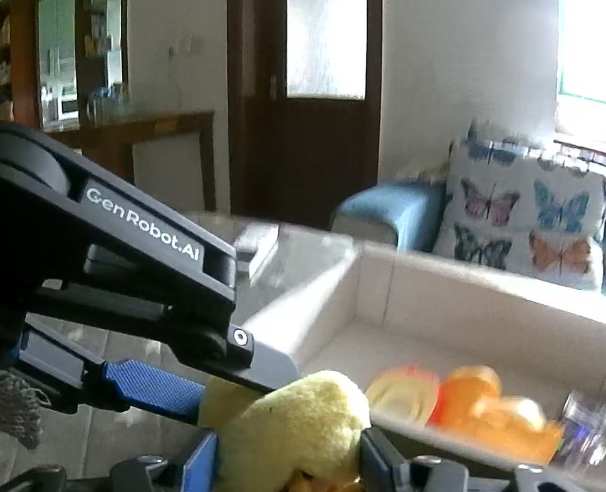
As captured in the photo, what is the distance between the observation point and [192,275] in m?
0.114

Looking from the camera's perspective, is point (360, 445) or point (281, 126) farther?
point (281, 126)

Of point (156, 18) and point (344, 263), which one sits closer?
point (344, 263)

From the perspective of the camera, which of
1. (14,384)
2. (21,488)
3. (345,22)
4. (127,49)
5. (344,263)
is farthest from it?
(127,49)

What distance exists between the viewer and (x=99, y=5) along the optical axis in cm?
290.1

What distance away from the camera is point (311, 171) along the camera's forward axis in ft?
8.311

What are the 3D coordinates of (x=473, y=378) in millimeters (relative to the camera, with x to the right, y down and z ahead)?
(113, 84, 283)

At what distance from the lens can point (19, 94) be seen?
3.737 metres

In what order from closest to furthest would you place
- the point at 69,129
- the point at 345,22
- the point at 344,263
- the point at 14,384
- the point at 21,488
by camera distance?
the point at 21,488
the point at 14,384
the point at 344,263
the point at 69,129
the point at 345,22

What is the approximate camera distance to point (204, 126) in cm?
254.7

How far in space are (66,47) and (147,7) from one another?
68.41 inches

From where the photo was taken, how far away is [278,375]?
6.50 inches

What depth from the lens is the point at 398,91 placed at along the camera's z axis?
203.3 centimetres

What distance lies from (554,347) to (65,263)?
36.8 centimetres

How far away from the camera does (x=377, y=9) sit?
1963mm

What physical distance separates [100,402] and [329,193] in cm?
236.3

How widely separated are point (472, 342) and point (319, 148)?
85.92 inches

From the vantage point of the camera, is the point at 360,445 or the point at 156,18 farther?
the point at 156,18

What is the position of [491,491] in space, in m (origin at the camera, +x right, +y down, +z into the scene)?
(0.039, 0.048, 0.079)

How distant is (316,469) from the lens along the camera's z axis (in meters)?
0.117

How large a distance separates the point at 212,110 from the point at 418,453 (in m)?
2.557

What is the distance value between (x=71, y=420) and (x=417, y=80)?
201.0cm

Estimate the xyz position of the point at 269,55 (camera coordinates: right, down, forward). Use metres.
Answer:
(-0.185, -1.120, 2.555)
